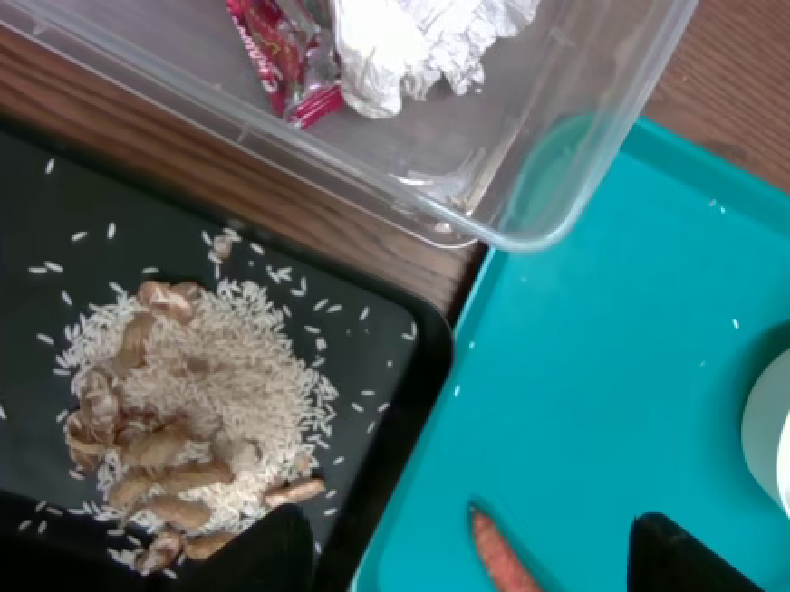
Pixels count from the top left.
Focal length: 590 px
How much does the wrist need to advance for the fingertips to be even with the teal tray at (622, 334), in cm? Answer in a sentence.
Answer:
The forward offset of the teal tray at (622, 334) from the gripper's fingertips along the gripper's pointing direction is 20.7 cm.
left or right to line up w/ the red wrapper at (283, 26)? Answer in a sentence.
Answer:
To line up with the red wrapper at (283, 26), the gripper must shift left.
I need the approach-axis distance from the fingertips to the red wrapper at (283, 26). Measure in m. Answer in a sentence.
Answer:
Only counting the approach direction, the red wrapper at (283, 26) is forward of the fingertip plane by 0.166 m.
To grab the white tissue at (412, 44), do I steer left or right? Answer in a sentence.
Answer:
From the hand's current position, the white tissue at (412, 44) is to the left.
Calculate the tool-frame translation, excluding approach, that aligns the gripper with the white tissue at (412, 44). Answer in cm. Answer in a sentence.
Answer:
The in-plane displacement from the gripper axis to the white tissue at (412, 44) amounts to 2.3 cm left and 7.1 cm up.
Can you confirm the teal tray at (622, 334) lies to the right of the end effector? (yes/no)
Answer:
yes
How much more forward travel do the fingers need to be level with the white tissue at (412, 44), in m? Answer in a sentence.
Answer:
The along-axis distance from the fingertips to the white tissue at (412, 44) works out to 0.178 m.
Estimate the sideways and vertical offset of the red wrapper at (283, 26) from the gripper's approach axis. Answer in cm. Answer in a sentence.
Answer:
The alignment correction needed for the red wrapper at (283, 26) in the gripper frame is 6.8 cm left and 7.7 cm up.
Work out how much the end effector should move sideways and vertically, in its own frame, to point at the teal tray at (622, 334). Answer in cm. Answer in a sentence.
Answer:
The sideways and vertical offset from the gripper's axis to the teal tray at (622, 334) is 7.9 cm right and 6.7 cm down.
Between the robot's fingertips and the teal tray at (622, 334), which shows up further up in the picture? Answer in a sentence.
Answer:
The teal tray at (622, 334) is further up in the picture.
